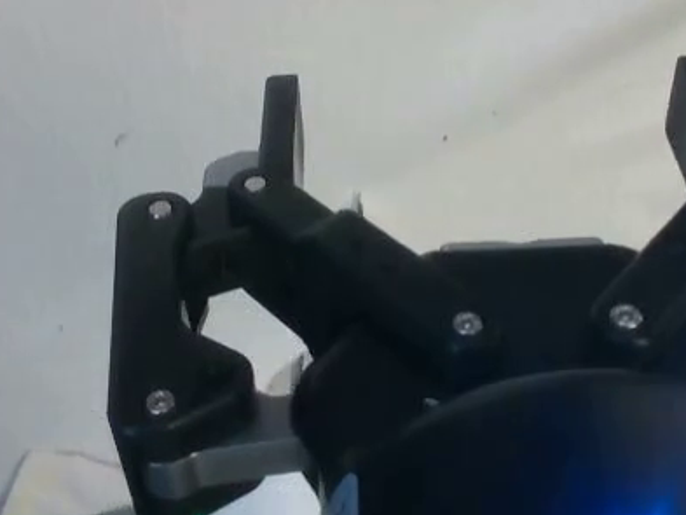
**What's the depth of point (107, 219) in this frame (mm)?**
around 687 mm

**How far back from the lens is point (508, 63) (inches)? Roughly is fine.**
around 24 in

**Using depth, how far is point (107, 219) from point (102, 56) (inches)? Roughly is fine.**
around 5 in

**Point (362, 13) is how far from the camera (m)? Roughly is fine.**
around 0.59 m

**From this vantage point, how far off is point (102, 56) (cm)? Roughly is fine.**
around 61 cm

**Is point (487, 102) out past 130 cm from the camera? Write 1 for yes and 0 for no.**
0

